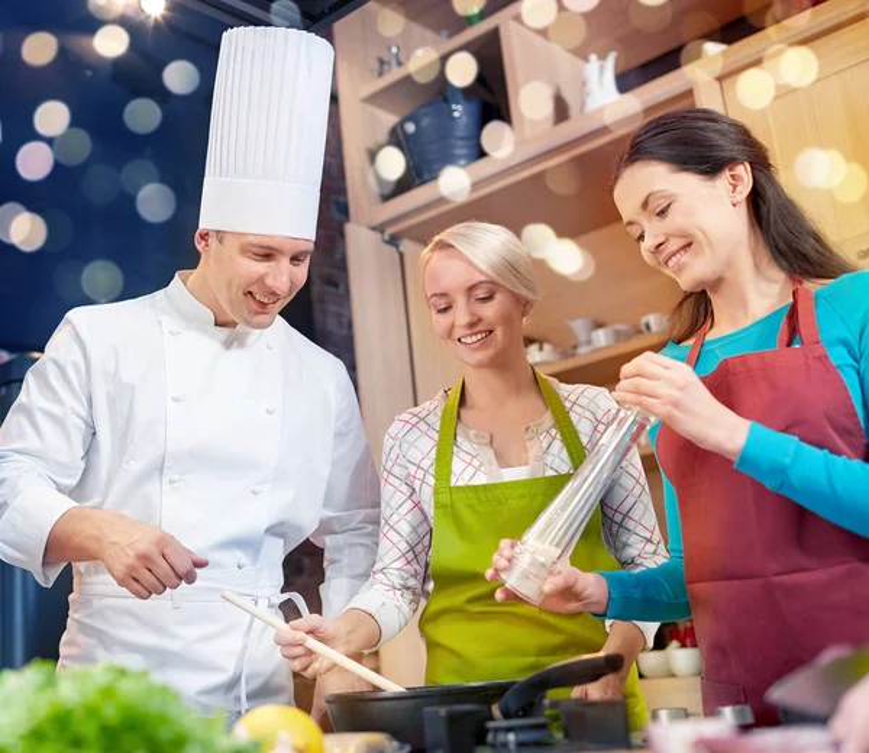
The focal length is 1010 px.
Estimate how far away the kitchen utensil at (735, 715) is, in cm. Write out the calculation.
Edges: (716, 715), (752, 712)
Physical size ≈ 3.1 cm
Apparent size = sqrt((752 - 716)^2 + (715 - 712)^2) = 36 px
Depth = focal length * physical size / apparent size = 1010 * 3.1 / 36 = 87.0 cm
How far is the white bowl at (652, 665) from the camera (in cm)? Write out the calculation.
Edges: (637, 664), (669, 664)
Physical size ≈ 8.6 cm
Apparent size = 669 - 637 = 32 px
Depth = focal length * physical size / apparent size = 1010 * 8.6 / 32 = 271.4 cm
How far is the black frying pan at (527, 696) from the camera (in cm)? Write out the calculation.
Edges: (329, 713), (618, 670)
Physical size ≈ 27.6 cm
Apparent size = sqrt((618 - 329)^2 + (713 - 670)^2) = 292 px
Depth = focal length * physical size / apparent size = 1010 * 27.6 / 292 = 95.5 cm
